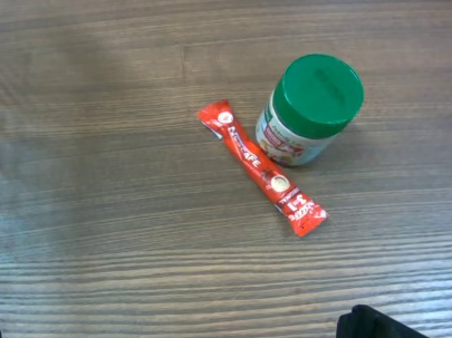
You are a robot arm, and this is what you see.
Q1. What would you say the width of the green cap is, in inches? Digits only.
A1. 2.4

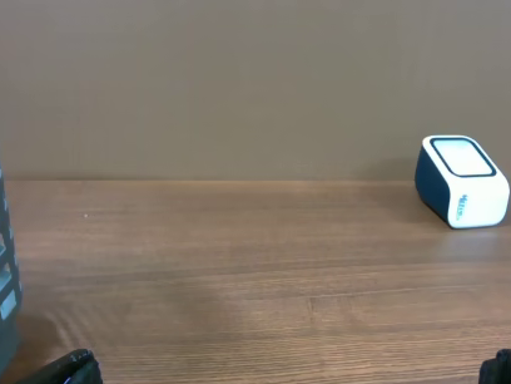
Q2. What would you say the width of the white rounded scanner box is, in inches? Digits only.
A2. 4.6

